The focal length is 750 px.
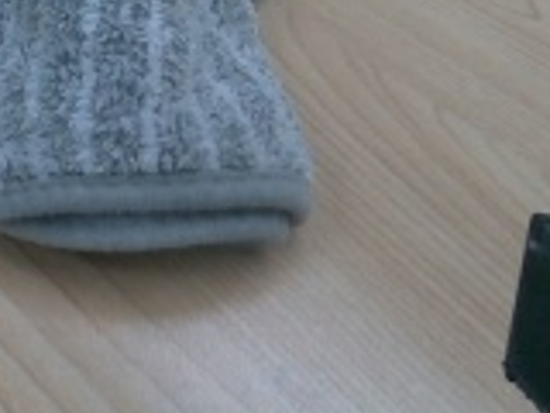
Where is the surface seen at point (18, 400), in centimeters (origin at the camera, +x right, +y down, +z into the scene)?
(-6.0, 4.5, 16.6)

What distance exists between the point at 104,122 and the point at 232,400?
2.75 inches

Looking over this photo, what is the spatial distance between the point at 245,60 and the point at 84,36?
0.04 meters

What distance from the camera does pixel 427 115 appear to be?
22.1cm

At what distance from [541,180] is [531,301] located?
4.78 inches

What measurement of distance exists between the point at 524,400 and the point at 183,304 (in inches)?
3.14

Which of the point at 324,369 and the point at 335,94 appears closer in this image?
the point at 324,369

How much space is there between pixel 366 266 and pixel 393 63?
2.69 inches

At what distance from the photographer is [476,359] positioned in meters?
0.18

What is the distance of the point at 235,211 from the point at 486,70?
0.10 metres

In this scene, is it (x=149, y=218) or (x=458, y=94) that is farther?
(x=458, y=94)

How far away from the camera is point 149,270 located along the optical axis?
188 mm

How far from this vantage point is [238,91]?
0.18m

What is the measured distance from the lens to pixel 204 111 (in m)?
0.17

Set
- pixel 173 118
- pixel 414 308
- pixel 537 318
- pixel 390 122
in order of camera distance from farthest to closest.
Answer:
pixel 390 122
pixel 414 308
pixel 173 118
pixel 537 318

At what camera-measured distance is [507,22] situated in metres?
0.24

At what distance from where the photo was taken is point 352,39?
0.23 meters

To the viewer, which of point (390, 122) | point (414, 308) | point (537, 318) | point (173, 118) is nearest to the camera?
point (537, 318)

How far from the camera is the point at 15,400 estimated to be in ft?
0.55

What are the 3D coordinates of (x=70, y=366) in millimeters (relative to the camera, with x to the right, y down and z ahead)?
(-49, 38, 172)

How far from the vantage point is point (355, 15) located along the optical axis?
0.24 metres

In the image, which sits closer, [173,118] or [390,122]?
[173,118]

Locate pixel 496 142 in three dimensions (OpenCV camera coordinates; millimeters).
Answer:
(58, -17, 218)
